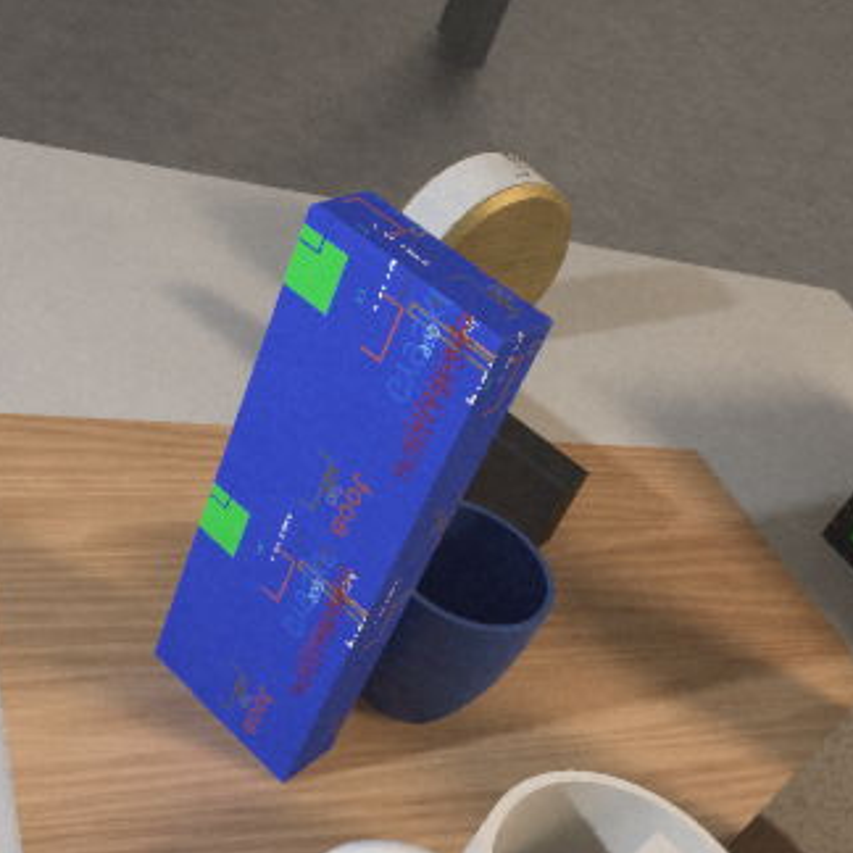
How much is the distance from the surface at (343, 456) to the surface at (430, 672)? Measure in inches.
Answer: ~3.4 inches
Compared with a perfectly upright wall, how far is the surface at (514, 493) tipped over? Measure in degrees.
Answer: ~0°
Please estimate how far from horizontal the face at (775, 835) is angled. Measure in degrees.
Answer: ~90°
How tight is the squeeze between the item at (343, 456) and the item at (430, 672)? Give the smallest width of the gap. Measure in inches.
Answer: ~0.5 inches
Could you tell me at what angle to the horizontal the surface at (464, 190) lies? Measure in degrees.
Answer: ~39°
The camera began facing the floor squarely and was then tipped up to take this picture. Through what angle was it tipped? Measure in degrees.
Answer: ~57°
